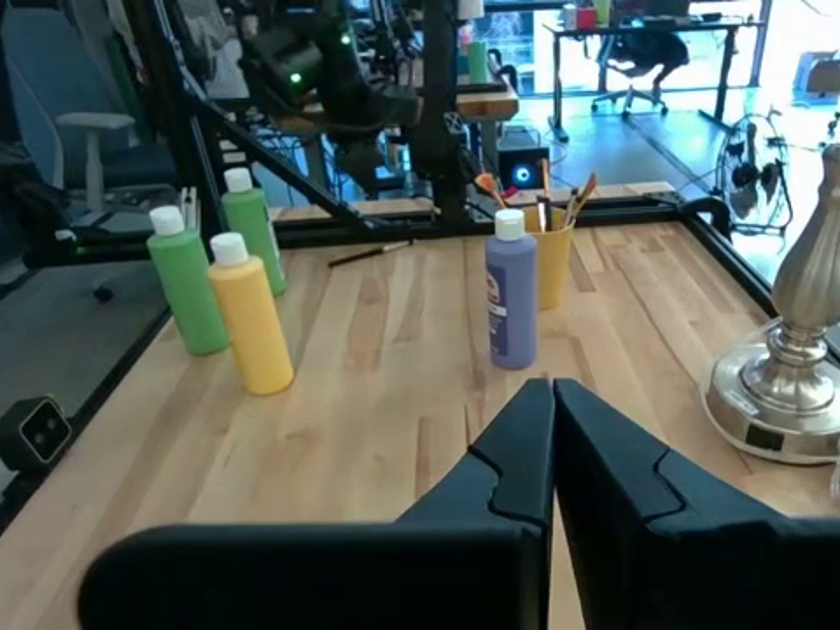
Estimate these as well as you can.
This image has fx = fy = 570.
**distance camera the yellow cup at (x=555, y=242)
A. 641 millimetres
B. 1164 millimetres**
A

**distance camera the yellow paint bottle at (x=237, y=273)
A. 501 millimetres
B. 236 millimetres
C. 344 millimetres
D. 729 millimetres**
A

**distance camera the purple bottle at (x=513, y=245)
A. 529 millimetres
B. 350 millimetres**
A

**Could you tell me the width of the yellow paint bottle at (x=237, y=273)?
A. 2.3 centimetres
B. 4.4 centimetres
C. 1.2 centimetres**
B

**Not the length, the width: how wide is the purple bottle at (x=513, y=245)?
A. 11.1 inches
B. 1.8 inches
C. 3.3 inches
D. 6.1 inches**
B

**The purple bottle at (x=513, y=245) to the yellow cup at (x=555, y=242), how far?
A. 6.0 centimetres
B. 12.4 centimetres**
B

